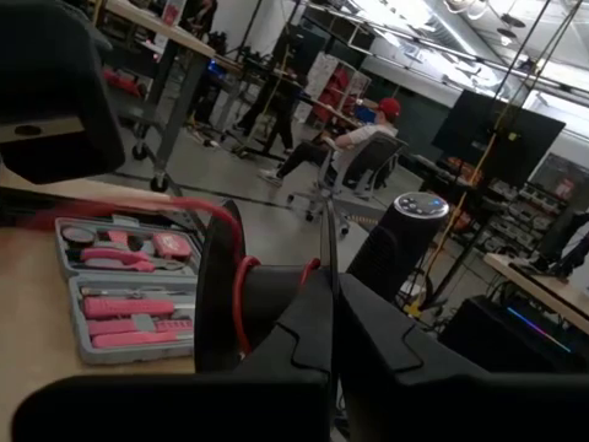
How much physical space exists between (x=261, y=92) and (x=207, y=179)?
138.6 cm

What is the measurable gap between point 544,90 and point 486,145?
3495mm

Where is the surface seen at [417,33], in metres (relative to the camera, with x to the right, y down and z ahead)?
(1.636, -2.484, 5.274)

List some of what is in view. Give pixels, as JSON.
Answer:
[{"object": "small black spool", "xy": [225, 285]}, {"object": "wound core", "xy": [250, 295]}]

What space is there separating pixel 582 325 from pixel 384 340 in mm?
2233

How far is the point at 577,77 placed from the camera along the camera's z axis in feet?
15.863

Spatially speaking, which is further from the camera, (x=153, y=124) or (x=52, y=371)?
(x=153, y=124)

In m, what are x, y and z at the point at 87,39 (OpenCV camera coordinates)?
(-0.054, -0.047, 0.102)

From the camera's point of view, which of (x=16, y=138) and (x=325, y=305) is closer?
(x=325, y=305)

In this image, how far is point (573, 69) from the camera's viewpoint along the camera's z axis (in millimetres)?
4852

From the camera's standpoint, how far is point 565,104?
16.062 ft

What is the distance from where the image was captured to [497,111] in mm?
2317

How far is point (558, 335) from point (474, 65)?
160.28 inches

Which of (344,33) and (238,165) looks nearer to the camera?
(238,165)

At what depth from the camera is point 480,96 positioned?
2.470 metres

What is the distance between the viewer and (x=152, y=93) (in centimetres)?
303.5

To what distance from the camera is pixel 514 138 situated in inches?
87.95

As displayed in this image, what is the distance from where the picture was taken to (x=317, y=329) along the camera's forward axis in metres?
0.072
